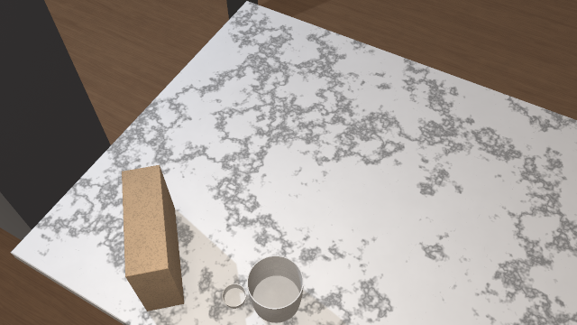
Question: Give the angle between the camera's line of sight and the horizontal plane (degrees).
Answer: approx. 55 degrees

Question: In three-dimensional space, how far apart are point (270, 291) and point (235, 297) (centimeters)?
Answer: approx. 6.9 cm

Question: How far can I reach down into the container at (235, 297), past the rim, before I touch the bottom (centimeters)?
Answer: approx. 1.4 cm

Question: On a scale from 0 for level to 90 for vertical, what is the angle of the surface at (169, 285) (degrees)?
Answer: approx. 90 degrees

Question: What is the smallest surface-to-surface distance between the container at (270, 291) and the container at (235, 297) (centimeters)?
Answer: approx. 1.0 cm

